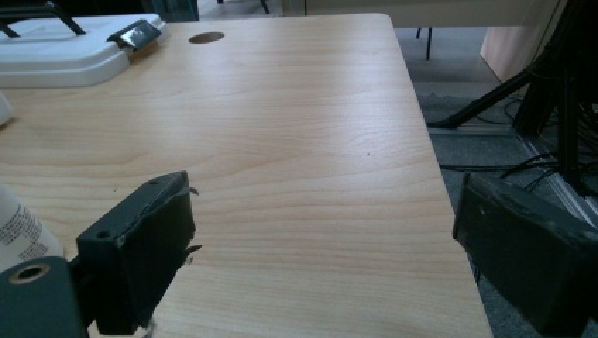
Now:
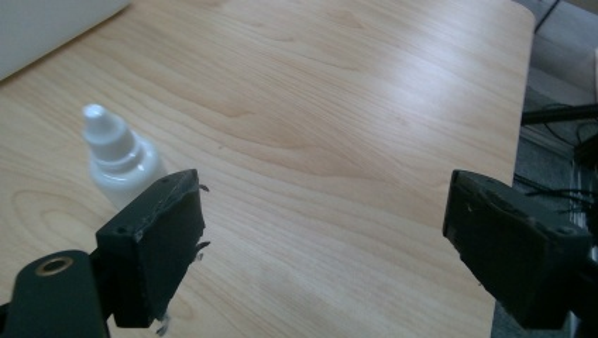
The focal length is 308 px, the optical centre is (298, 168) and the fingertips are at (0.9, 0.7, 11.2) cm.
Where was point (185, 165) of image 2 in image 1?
[75, 218]
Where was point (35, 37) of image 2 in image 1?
out of view
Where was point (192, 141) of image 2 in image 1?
[83, 196]
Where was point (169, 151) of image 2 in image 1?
[56, 212]
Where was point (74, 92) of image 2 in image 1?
out of view
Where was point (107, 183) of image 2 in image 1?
out of view
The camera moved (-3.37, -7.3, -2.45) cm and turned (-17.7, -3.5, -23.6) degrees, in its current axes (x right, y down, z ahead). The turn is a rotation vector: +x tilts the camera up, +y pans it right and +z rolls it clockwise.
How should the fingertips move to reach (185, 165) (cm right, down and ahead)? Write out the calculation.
In image 1: (75, 218)
Lens distortion: small
With the camera's turn undone = (75, 218) rotated by (17.7, 3.5, 23.6) degrees = (112, 34)
Disparity in y = 34 - 165 = -131 px
Pixels from centre = 34 - 168 = -134 px
Depth = (focal length * move down - pixels from centre * move ahead) / disparity = (308 * (-7.3) - (-134) * (-2.45)) / (-131) = (-2248.4 - 328.3) / (-131) = -2576.7 / (-131) = 19.7 cm
Right of the camera = (x - centre x) * depth / focal length = (185 - 298) * 19.7 / 308 = -7.2 cm
Down from the camera = (y - centre y) * depth / focal length = (165 - 168) * 19.7 / 308 = -0.2 cm
Offset = (right, down, depth) - fingertips = (-7.2, -0.2, 19.7) - (0.9, 0.7, 11.2) = (-8.1, -0.9, 8.5) cm
Between the fingers? no
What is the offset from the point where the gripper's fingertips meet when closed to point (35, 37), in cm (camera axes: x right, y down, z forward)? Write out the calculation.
In image 1: out of view, so can't triangulate
Depth by eye: about 20.9 cm
Right of the camera: about -18.0 cm
Down from the camera: about -9.0 cm
Offset = (right, down, depth) - fingertips = (-18.0, -9.0, 20.9) - (0.9, 0.7, 11.2) = (-18.9, -9.7, 9.7) cm
Between the fingers? no
